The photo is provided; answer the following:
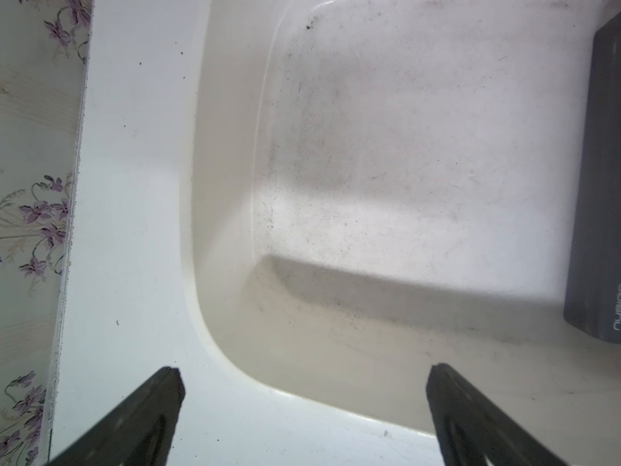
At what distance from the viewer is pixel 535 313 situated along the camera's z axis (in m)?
0.192

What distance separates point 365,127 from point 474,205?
3.85 inches

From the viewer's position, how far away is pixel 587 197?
176 mm

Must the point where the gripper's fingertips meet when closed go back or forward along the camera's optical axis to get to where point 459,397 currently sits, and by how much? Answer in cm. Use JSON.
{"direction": "back", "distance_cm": 1.8}

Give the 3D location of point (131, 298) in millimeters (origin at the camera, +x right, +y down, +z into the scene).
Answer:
(-164, 56, 237)

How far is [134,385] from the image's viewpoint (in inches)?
9.48

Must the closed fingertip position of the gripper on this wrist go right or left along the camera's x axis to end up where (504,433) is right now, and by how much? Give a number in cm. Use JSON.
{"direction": "right", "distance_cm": 4.8}

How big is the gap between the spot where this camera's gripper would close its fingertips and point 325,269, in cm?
11.9

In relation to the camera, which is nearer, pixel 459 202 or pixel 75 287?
pixel 459 202

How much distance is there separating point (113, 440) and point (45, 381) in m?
0.373

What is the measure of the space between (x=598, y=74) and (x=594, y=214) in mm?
86

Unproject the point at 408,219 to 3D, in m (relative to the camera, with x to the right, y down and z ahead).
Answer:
(0.076, -0.010, 0.202)

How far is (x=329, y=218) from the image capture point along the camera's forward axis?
0.688 feet

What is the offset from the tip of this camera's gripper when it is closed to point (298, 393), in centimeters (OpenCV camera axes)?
(-0.5, 3.1, 4.5)

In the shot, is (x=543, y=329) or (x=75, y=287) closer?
(x=543, y=329)

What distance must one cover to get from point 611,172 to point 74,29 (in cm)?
48.0

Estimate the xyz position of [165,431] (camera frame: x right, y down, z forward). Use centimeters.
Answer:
(-4.8, 6.1, 8.6)

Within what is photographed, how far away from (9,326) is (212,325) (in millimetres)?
276

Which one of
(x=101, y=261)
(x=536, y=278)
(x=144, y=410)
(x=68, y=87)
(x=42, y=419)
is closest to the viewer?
(x=144, y=410)

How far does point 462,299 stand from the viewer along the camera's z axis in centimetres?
19.9

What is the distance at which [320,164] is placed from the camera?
0.685 ft

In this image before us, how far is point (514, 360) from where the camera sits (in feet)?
0.638

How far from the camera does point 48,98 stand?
0.856 ft

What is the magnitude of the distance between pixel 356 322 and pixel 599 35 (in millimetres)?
249

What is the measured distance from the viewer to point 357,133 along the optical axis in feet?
0.669

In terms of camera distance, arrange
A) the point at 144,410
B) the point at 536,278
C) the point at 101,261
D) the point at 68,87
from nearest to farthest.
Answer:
1. the point at 144,410
2. the point at 536,278
3. the point at 101,261
4. the point at 68,87

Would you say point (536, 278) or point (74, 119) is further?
point (74, 119)
